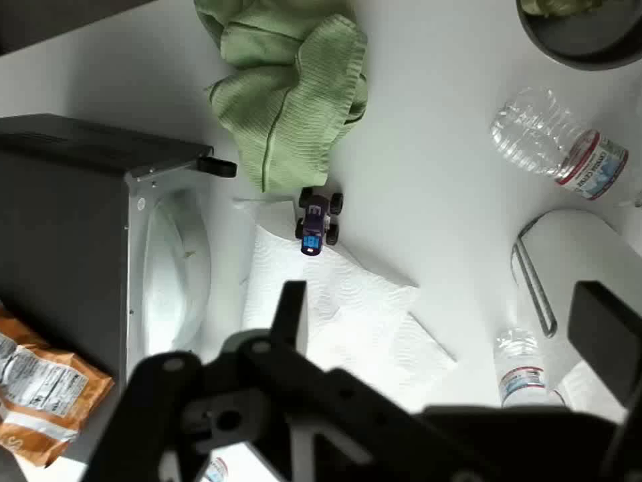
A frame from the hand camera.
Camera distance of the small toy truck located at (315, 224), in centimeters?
around 59.2cm
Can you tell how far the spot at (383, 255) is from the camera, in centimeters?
around 62.8cm
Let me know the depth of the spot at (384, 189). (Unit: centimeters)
around 60.1cm
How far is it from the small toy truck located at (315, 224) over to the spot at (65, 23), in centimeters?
around 121.5cm
